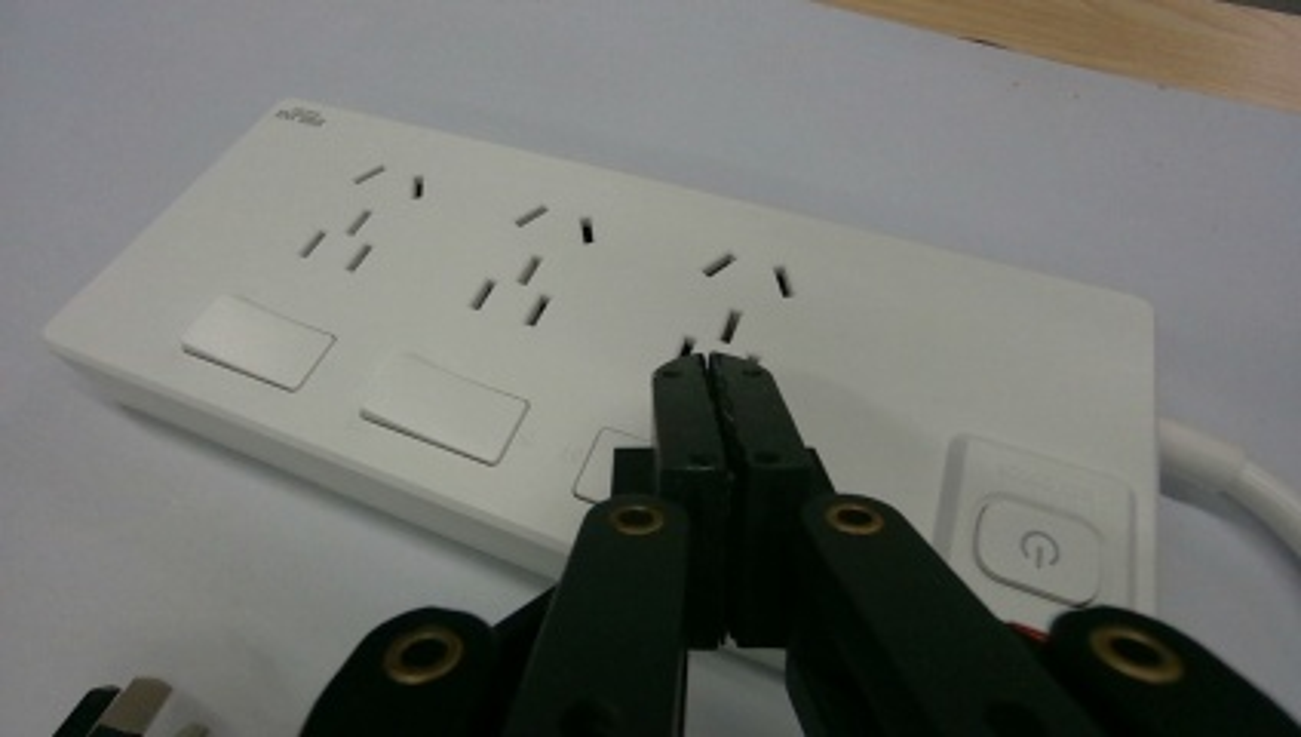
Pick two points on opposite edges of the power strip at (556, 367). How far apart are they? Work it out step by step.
Physical size ~ 20.9 cm
Edges: (116, 264), (1153, 507)
Size in the image = sqrt((1153 - 116)**2 + (507 - 264)**2) = 1065 px
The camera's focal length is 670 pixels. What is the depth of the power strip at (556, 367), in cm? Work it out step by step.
Distance = focal length * physical size / size in the image = 670 * 20.9 / 1065 = 13.1 cm
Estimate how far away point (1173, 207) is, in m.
0.174
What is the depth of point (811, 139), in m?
0.195
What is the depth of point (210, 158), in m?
0.204
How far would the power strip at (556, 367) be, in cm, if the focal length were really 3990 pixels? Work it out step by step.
Distance = focal length * physical size / size in the image = 3990 * 20.9 / 1065 = 78.3 cm
